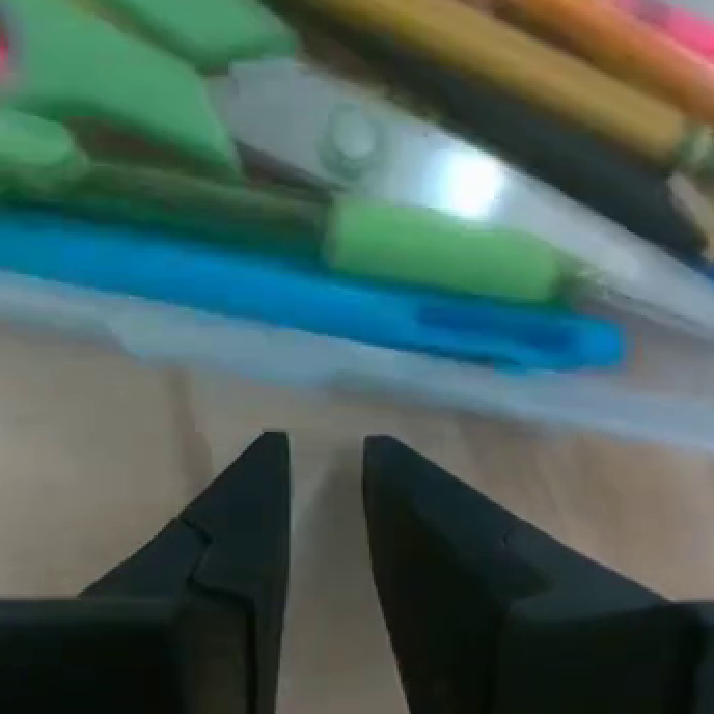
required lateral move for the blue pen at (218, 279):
left
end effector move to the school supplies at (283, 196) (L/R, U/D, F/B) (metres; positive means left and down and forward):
0.008, -0.042, 0.002
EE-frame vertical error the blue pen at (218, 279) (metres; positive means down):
-0.031
